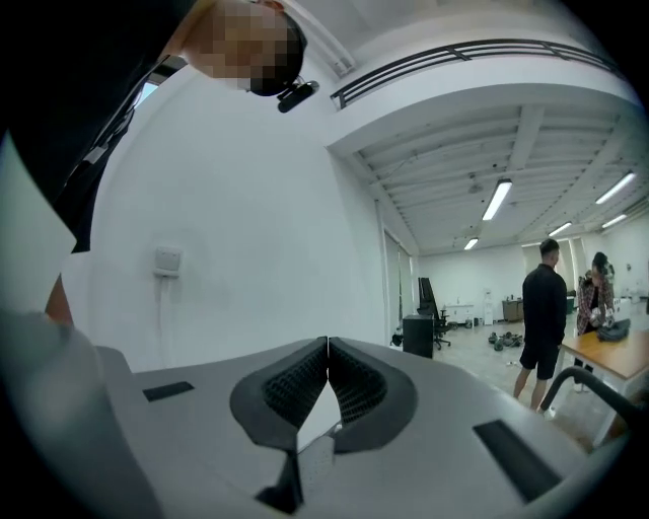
Query: Along the viewing direction, how far away is the surface at [448, 183]? Use feet. Round it. Tell me briefly.
Result: Estimated at 6 ft.
Query: How far is the surface at [337, 262] from me, looking through this camera? Use feet. Round it. Tell me briefly.
Result: Roughly 4 ft.
Query: the surface at [428, 219] further from lens than the surface at [435, 312]
Result: No.
Query: Which lies at the greater depth: the surface at [345, 252] or the surface at [199, 228]? Tell me briefly.
Result: The surface at [345, 252], I'd say.
Query: Could you work out the distance between the surface at [337, 262] and the surface at [428, 219]? Use feet. Round it. Tell me briefly.
Result: approx 10 ft
Query: What's the camera depth reading for the surface at [400, 305]? Use feet. Round it. Tell me briefly.
Result: It's about 11 ft away.
